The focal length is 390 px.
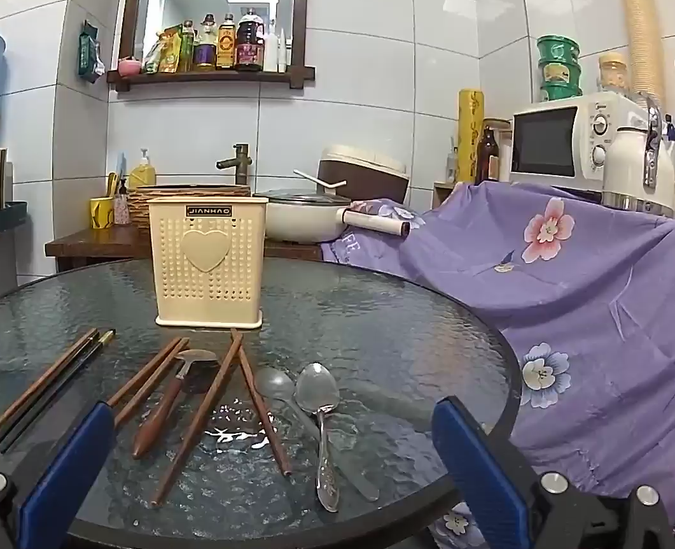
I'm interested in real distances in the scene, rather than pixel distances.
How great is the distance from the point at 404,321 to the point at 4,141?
125.3 cm

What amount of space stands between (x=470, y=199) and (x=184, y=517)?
1.206m

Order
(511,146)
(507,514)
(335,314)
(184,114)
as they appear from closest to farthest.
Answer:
(507,514) < (335,314) < (511,146) < (184,114)

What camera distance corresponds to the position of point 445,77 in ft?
4.693

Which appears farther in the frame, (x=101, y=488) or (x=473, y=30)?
(x=473, y=30)

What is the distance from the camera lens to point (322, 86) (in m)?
1.368

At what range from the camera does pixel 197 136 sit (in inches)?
52.54

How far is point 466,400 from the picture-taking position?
348mm

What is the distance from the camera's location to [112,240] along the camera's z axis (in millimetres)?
977

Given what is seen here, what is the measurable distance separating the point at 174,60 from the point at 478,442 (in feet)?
4.825

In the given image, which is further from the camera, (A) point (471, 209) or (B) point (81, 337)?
(A) point (471, 209)

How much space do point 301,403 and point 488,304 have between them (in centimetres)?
57.7

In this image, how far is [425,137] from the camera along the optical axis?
4.861ft

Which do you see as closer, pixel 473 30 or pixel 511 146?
pixel 511 146

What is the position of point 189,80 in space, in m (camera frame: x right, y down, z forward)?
(-0.518, -0.725, 1.244)

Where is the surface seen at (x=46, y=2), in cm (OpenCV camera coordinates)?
(-85.6, -88.7, 74.6)

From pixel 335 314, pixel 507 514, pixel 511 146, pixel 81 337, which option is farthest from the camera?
pixel 511 146

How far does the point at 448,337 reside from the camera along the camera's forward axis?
1.640ft

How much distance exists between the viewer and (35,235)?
3.065 ft

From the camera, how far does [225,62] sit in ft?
3.956

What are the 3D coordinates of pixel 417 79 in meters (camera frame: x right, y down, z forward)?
(0.345, -0.773, 1.418)

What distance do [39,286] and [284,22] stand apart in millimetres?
1286

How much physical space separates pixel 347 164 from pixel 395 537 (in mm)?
1127
